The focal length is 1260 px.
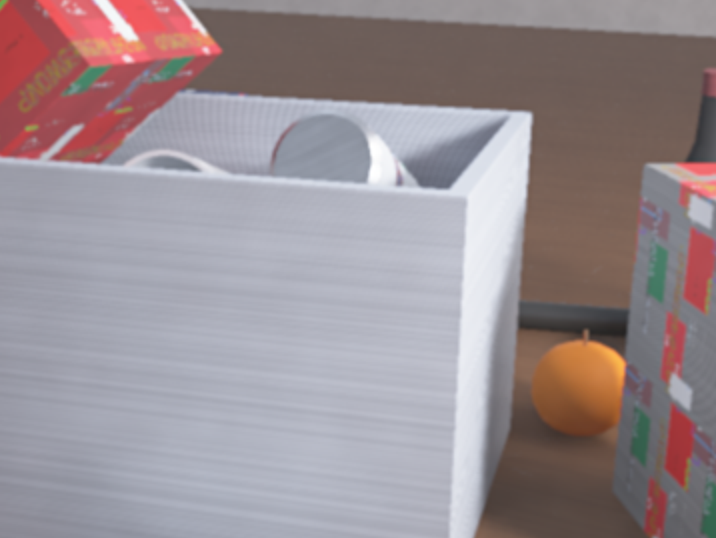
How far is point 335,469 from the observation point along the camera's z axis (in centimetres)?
62.8

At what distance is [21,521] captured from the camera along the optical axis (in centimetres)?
68.3

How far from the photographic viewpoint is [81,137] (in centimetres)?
75.7

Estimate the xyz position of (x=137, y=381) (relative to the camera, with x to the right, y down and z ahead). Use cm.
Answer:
(-11.4, 5.8, 64.2)

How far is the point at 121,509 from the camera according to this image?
0.665 meters

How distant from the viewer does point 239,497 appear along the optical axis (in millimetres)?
645

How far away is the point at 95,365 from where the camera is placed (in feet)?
2.117

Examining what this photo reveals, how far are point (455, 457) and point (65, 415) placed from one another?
207mm

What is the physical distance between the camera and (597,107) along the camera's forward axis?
7.693 feet

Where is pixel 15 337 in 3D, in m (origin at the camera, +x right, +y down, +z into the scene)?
(-0.180, 0.036, 0.652)

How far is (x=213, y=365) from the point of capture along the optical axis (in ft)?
2.063

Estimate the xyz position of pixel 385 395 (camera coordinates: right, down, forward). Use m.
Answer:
(0.013, 0.061, 0.611)

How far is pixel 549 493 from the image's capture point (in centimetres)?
78.2
